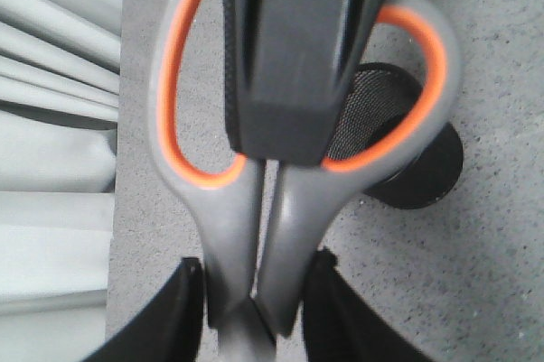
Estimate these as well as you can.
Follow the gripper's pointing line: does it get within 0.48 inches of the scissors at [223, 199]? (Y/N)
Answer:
N
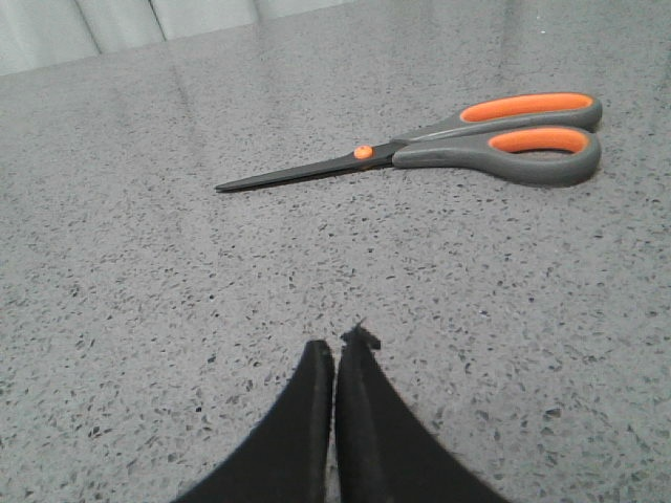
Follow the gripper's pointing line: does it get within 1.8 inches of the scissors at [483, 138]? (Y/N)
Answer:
N
